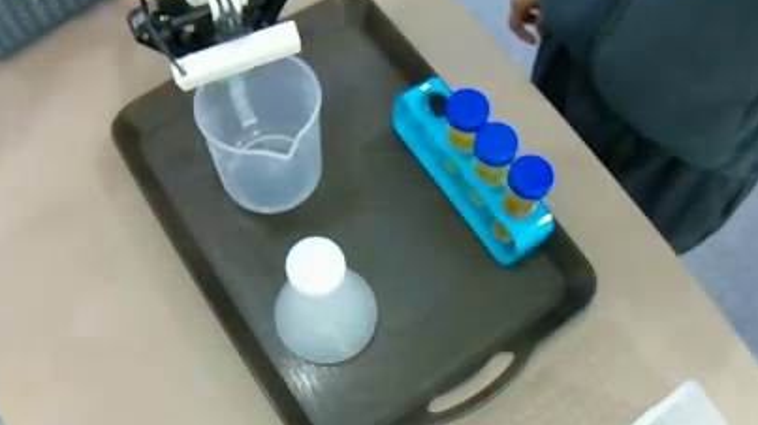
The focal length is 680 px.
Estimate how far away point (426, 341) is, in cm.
56.7
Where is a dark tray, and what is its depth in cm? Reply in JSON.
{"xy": [365, 414], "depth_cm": 54.4}
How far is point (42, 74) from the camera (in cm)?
63.2
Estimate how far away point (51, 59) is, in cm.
63.9
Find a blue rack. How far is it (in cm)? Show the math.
Position in the image: (442, 153)
Opposite edges: (408, 91), (534, 249)
Span in the image = √((534 - 408)² + (249 - 91)²) = 202 px
Real span ≈ 17.2 cm
Distance from the camera = focal length × real span / span in the image = 680 × 17.2 / 202 = 57.9 cm
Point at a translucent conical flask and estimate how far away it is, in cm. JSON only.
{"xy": [326, 301], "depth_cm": 46.2}
